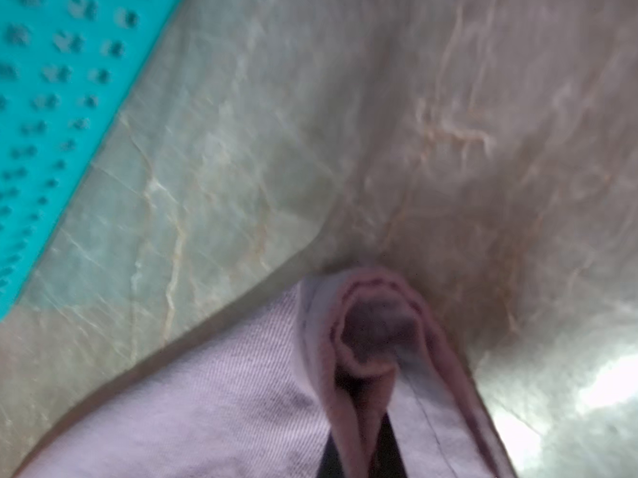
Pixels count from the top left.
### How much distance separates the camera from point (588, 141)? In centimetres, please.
7.1 cm

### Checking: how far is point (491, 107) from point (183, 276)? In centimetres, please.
12.9 cm

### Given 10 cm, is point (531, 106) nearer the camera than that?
yes

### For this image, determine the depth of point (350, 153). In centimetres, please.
10.0 cm

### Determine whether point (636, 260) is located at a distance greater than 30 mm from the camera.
yes

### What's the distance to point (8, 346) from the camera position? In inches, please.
9.2 in

